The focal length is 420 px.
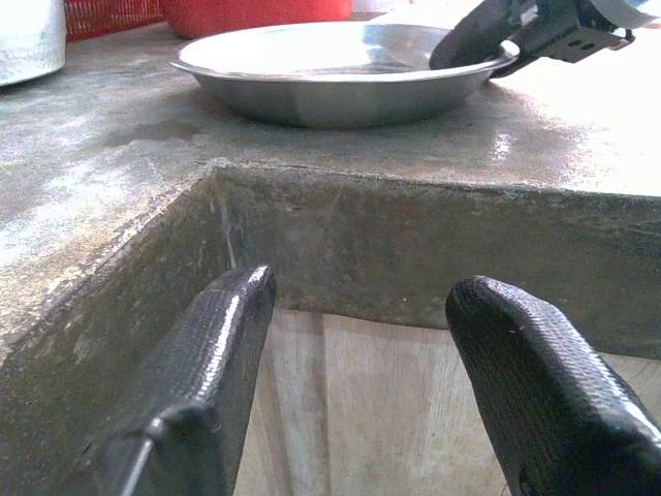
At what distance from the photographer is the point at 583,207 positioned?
145 millimetres

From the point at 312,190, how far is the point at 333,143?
0.032 metres

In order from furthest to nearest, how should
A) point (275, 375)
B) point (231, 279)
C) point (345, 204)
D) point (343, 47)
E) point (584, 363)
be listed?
point (343, 47) > point (275, 375) > point (345, 204) > point (231, 279) > point (584, 363)

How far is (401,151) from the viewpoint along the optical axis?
0.573 feet

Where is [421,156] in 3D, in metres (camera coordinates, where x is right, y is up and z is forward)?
(0.036, 0.036, 0.170)

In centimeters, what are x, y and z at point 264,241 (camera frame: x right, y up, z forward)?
(-3.0, 0.2, 18.4)

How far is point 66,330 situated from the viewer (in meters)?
0.103

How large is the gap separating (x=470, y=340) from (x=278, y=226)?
4.11 inches

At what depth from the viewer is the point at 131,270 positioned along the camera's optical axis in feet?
0.406

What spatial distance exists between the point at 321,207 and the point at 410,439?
0.206 metres

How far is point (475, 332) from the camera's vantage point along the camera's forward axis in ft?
0.294

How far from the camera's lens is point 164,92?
27.4 centimetres

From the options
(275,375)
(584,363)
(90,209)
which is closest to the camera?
(584,363)

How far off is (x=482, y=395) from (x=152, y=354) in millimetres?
63

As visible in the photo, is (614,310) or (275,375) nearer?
(614,310)

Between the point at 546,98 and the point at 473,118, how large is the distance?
5.7cm

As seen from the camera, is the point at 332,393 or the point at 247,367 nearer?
the point at 247,367

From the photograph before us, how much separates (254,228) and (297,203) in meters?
0.025

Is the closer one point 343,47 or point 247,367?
point 247,367

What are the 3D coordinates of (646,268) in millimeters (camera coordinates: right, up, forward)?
(114, -8, 152)

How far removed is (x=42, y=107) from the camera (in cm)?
25.2

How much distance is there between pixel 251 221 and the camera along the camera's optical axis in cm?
17.8

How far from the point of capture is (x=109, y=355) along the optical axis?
0.117m
